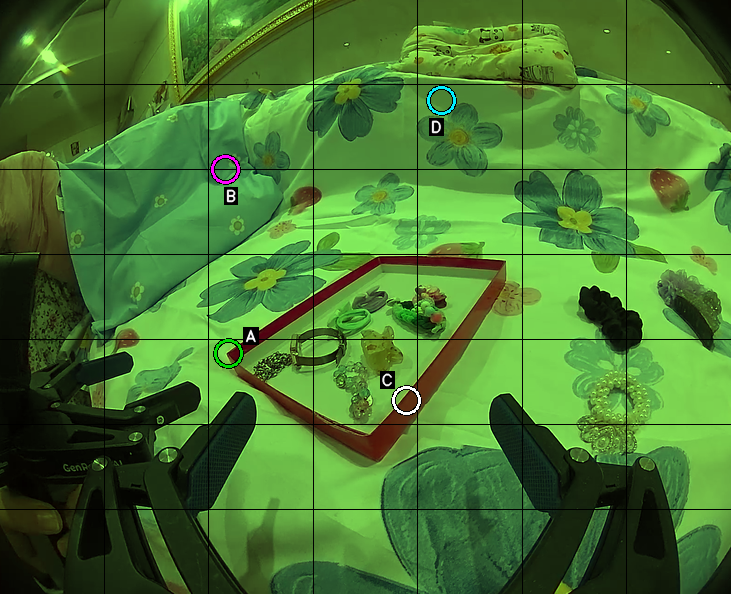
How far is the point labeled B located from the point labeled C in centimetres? 93.4
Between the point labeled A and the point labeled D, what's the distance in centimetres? 63.2
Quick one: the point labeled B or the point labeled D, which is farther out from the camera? point labeled B
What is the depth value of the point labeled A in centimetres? 29.0
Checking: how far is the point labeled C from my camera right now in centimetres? 17.6
